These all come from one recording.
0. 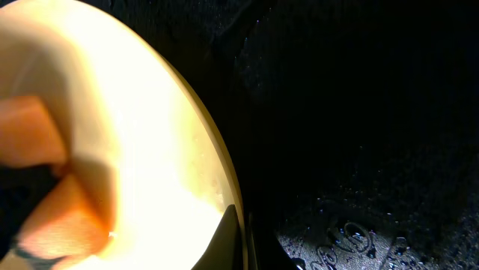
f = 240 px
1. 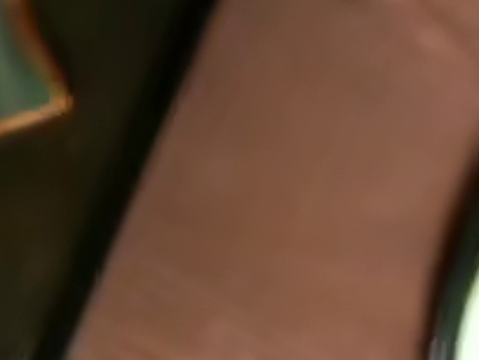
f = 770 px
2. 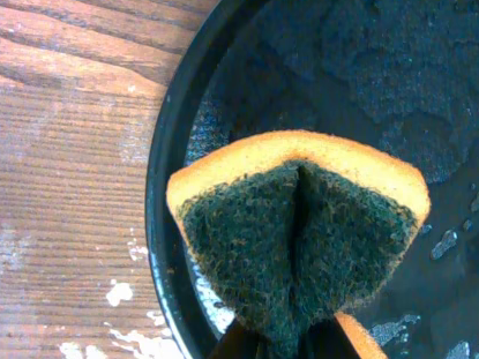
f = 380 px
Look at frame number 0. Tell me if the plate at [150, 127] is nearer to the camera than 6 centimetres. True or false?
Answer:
false
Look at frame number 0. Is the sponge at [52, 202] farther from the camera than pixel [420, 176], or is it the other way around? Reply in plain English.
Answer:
The sponge at [52, 202] is further.
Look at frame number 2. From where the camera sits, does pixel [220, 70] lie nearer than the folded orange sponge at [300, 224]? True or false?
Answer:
false
